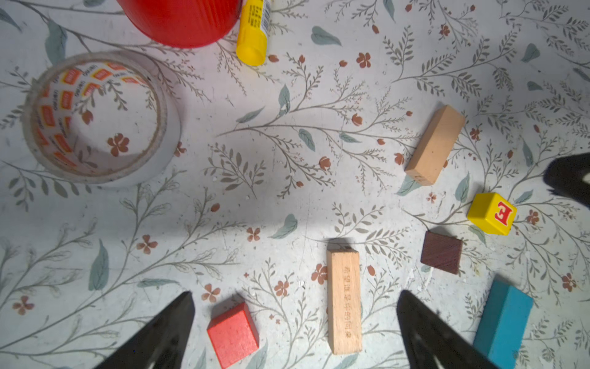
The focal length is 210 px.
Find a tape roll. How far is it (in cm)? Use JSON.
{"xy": [166, 140], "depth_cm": 15.6}
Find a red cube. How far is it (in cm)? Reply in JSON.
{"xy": [233, 331], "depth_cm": 15.6}
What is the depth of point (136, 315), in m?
0.160
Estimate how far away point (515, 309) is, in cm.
19.7
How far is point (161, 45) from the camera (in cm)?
18.2
